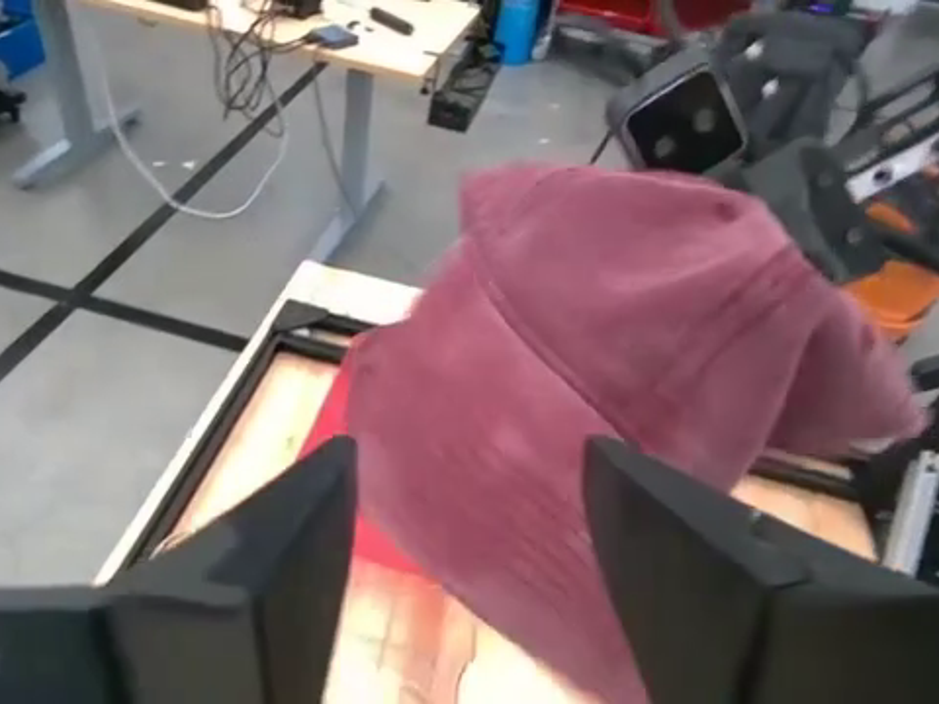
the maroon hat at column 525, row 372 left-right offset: Right 15 mm.
